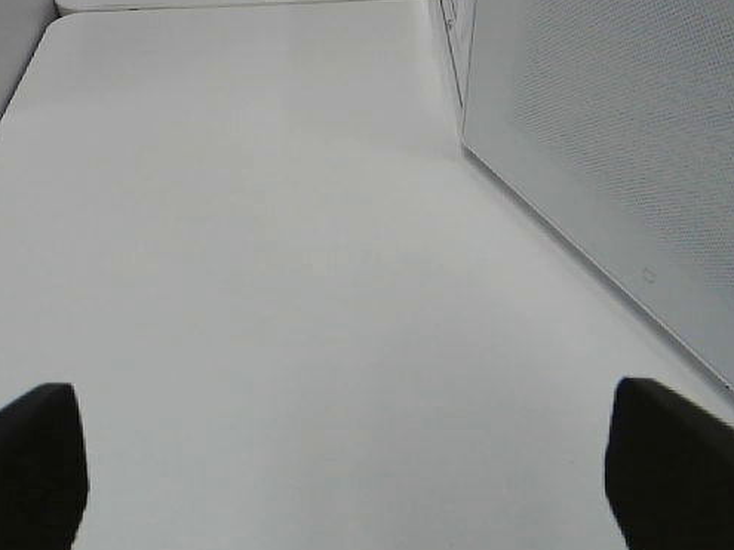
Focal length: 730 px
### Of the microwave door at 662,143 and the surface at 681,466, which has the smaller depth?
The surface at 681,466.

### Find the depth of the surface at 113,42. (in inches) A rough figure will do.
25 in.

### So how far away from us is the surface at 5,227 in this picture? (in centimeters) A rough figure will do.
49 cm.

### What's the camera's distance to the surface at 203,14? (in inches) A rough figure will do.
26 in.

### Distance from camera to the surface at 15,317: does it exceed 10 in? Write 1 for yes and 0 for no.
1

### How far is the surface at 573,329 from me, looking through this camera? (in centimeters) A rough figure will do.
42 cm.

